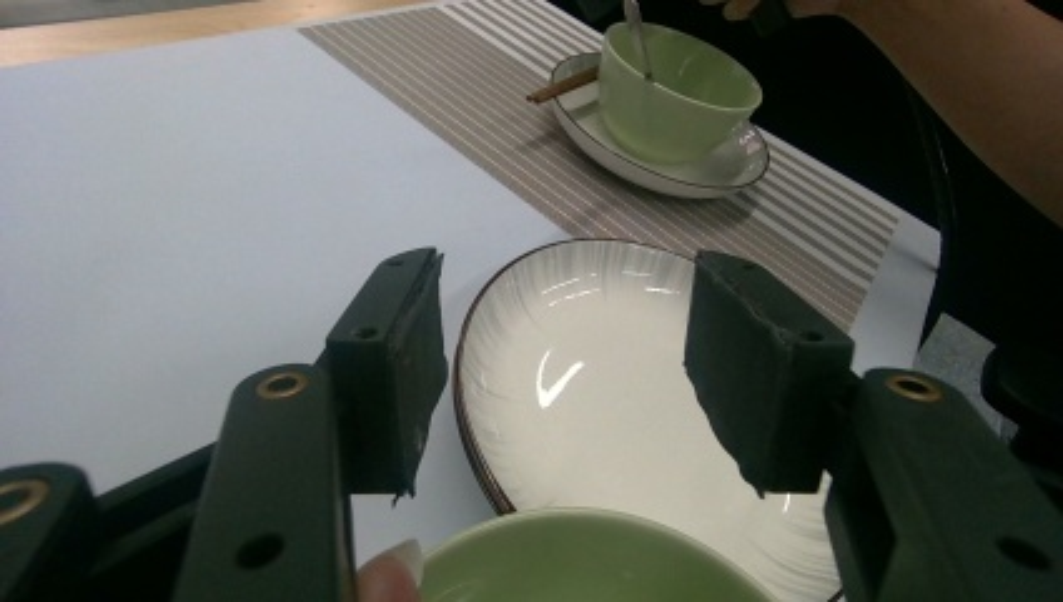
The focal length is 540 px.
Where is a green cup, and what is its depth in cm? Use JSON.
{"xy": [673, 114], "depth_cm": 36.1}
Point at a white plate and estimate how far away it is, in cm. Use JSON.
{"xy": [585, 427], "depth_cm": 23.8}
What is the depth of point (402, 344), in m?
0.08
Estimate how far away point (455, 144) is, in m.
0.37
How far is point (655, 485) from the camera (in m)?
0.23
